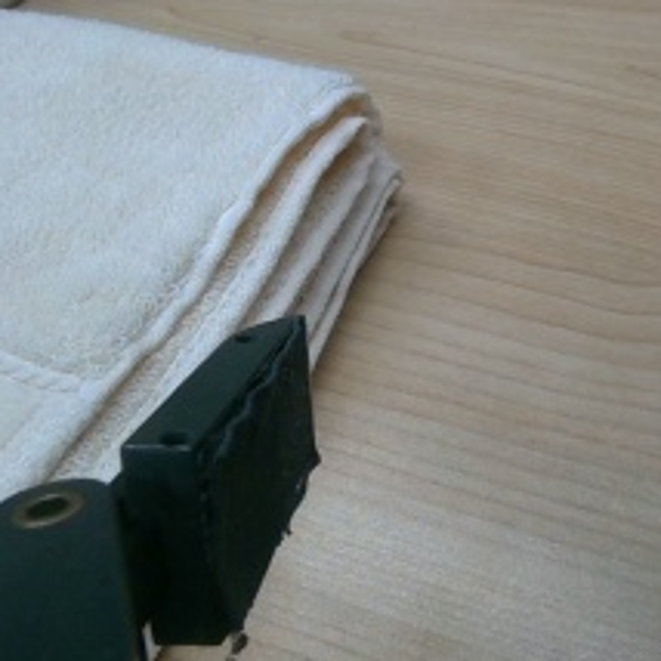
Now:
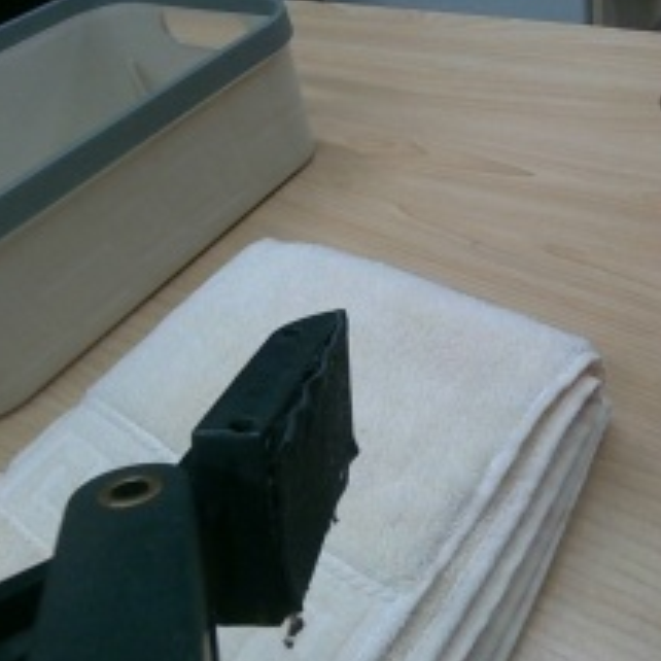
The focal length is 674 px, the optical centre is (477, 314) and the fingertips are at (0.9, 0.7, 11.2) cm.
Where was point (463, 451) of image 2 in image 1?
[187, 210]
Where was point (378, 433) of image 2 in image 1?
[74, 203]
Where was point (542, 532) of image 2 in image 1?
[301, 305]
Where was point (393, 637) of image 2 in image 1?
[75, 435]
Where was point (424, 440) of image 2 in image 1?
[136, 204]
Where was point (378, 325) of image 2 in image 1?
[81, 83]
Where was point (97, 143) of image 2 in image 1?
out of view
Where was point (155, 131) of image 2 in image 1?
out of view
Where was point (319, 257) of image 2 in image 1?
[10, 18]
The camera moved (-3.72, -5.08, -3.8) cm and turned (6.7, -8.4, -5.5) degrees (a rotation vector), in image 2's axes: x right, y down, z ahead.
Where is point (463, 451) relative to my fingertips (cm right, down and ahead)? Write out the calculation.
Same point in image 1: (187, 210)
Lens distortion: small
Corrected for the turn = (187, 210) rotated by (-6.7, 8.4, 5.5) degrees = (307, 272)
Shift in y = 272 - 451 = -179 px
Pixels from centre = 272 - 314 = -42 px
Depth = (focal length * move down - pixels from centre * move ahead) / shift = (674 * (-5.08) - (-42) * (-3.8)) / (-179) = (-3423.92 - 159.6) / (-179) = -3583.52 / (-179) = 20.0 cm
Right of the camera = (x - centre x) * depth / focal length = (463 - 477) * 20.0 / 674 = -0.4 cm
Down from the camera = (y - centre y) * depth / focal length = (451 - 314) * 20.0 / 674 = 4.1 cm
Offset = (right, down, depth) - fingertips = (-0.4, 4.1, 20.0) - (0.9, 0.7, 11.2) = (-1.3, 3.4, 8.8) cm
Between the fingers? no
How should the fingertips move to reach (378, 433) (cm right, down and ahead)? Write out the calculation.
Same point in image 1: (74, 203)
Lens distortion: small
Corrected for the turn = (74, 203) rotated by (-6.7, 8.4, 5.5) degrees = (210, 257)
Shift in y = 257 - 433 = -176 px
Pixels from centre = 257 - 314 = -57 px
Depth = (focal length * move down - pixels from centre * move ahead) / shift = (674 * (-5.08) - (-57) * (-3.8)) / (-176) = (-3423.92 - 216.6) / (-176) = -3640.52 / (-176) = 20.7 cm
Right of the camera = (x - centre x) * depth / focal length = (378 - 477) * 20.7 / 674 = -3.0 cm
Down from the camera = (y - centre y) * depth / focal length = (433 - 314) * 20.7 / 674 = 3.7 cm
Offset = (right, down, depth) - fingertips = (-3.0, 3.7, 20.7) - (0.9, 0.7, 11.2) = (-3.9, 3.0, 9.5) cm
Between the fingers? no
